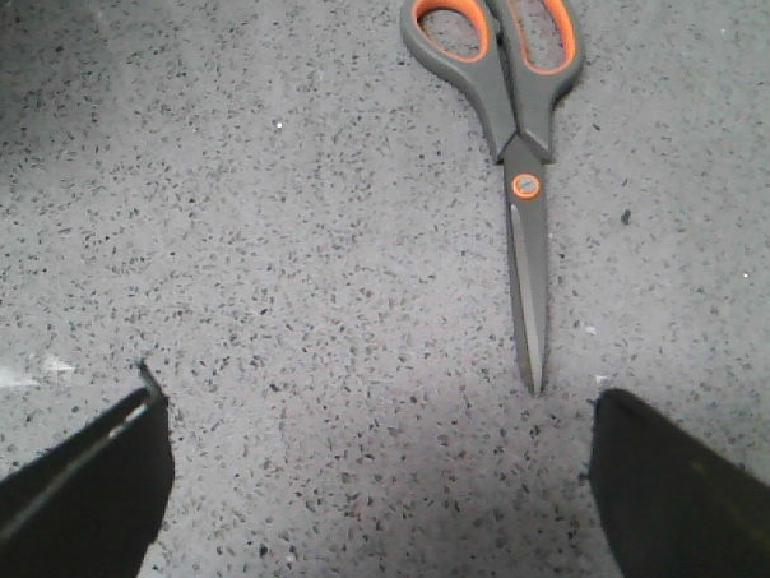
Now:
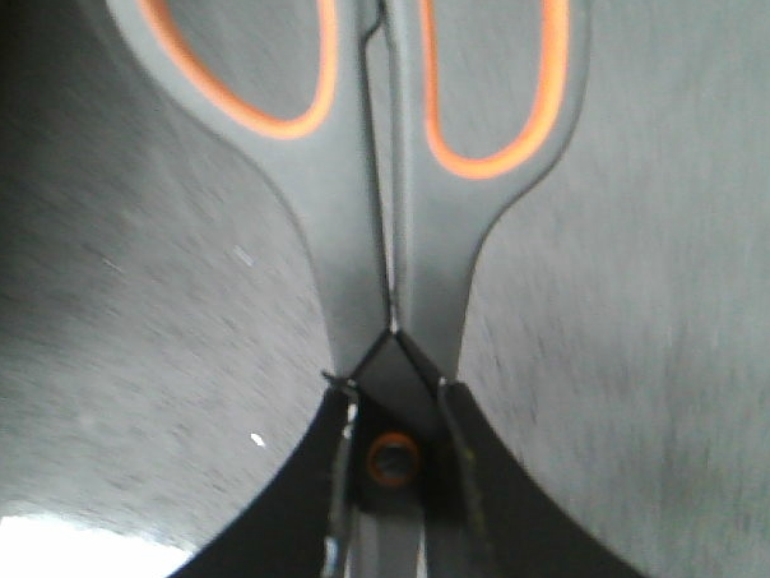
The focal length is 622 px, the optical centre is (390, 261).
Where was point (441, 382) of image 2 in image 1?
on the gripper
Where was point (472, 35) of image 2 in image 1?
out of view
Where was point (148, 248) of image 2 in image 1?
[117, 34]
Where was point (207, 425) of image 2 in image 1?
[222, 193]
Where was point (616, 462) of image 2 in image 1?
[702, 155]
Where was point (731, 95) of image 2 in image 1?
out of view
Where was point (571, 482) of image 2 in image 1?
[658, 182]
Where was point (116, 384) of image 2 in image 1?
[105, 168]
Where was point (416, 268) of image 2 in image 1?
moved
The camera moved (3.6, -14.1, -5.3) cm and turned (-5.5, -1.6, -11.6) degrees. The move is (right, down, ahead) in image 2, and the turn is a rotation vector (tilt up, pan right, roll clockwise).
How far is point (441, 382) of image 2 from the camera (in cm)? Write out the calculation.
In image 1: it moves with the camera, so can't triangulate
Depth ≈ 11.5 cm
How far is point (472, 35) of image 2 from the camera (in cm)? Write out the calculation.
In image 1: out of view, so can't triangulate
Depth ≈ 37.8 cm
